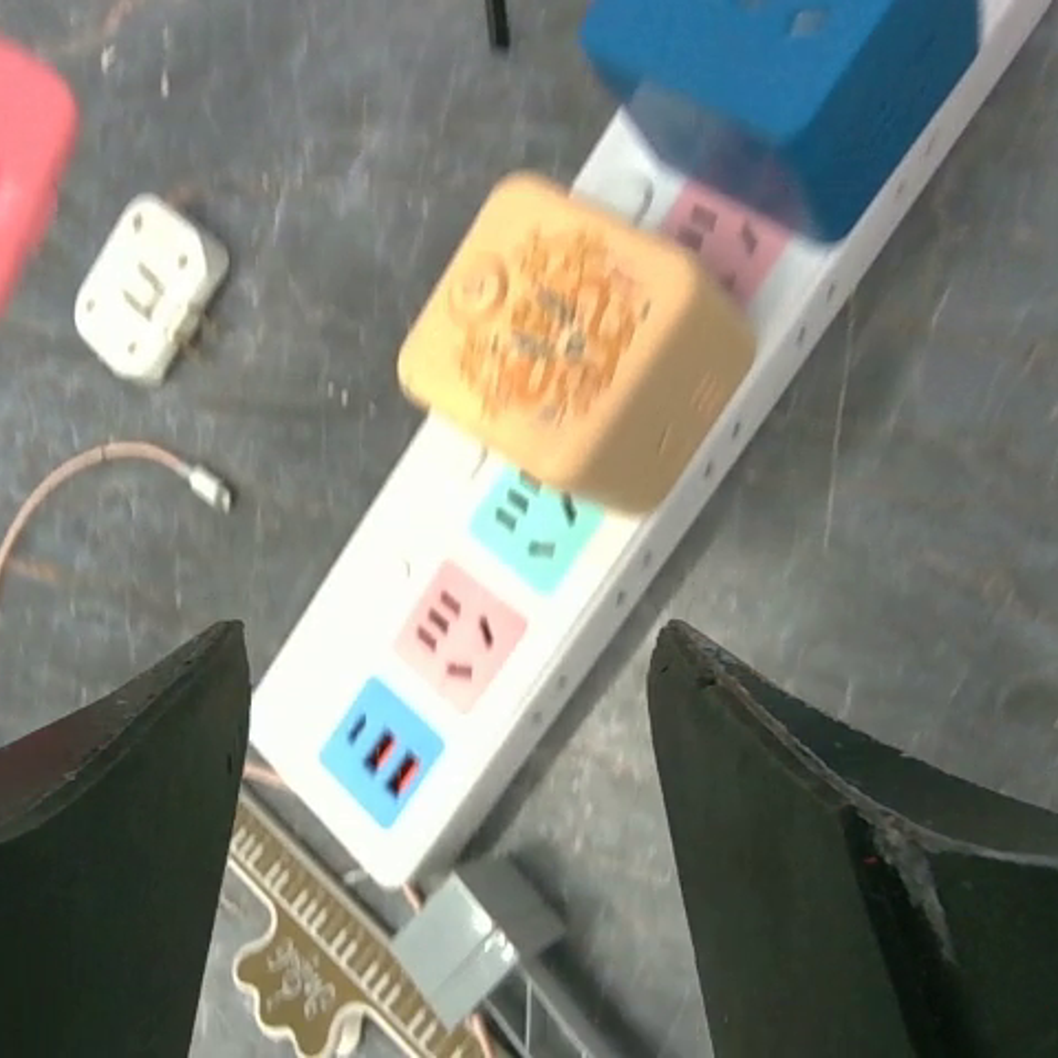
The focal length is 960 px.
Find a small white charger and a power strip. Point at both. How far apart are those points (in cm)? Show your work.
Small white charger: pixel (162, 265), depth ≈ 37.5 cm
Power strip: pixel (486, 583), depth ≈ 26.8 cm
Difference across the image ≈ 17.3 cm
Depth difference = 37.5 − 26.8 = 10.7 cm
Distance = √(difference across the image² + depth difference²) = √(17.3² + 10.7²) = 20.3 cm
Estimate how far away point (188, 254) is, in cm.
36.9
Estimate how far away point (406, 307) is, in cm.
33.2
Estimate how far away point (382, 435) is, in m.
0.331
